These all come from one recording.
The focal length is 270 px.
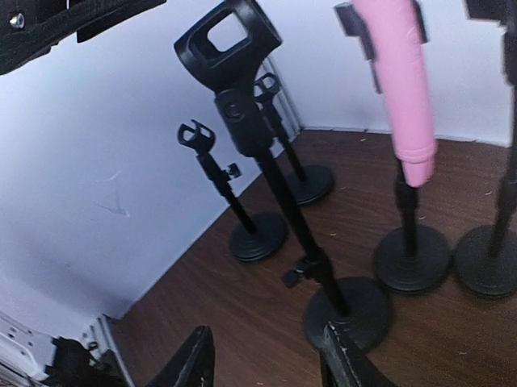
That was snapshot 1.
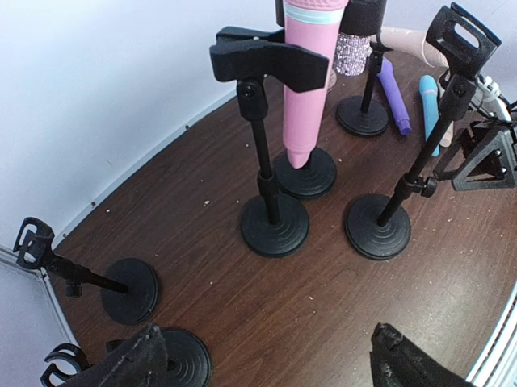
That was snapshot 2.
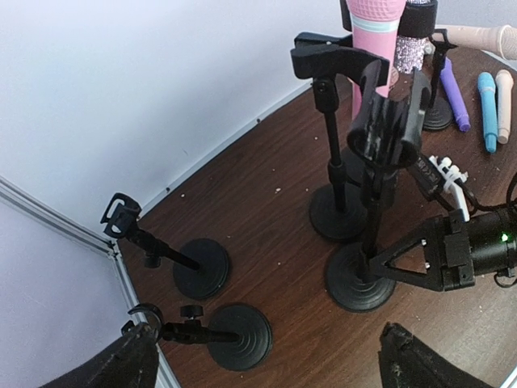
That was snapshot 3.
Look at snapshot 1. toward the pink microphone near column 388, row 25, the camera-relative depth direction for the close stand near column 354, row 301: closer
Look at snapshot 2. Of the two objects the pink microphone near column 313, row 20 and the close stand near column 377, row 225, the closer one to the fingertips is the pink microphone.
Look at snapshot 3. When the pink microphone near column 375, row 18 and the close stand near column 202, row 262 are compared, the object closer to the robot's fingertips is the pink microphone.
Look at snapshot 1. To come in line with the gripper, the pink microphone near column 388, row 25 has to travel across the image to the left.
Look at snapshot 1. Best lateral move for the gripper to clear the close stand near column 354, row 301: left.
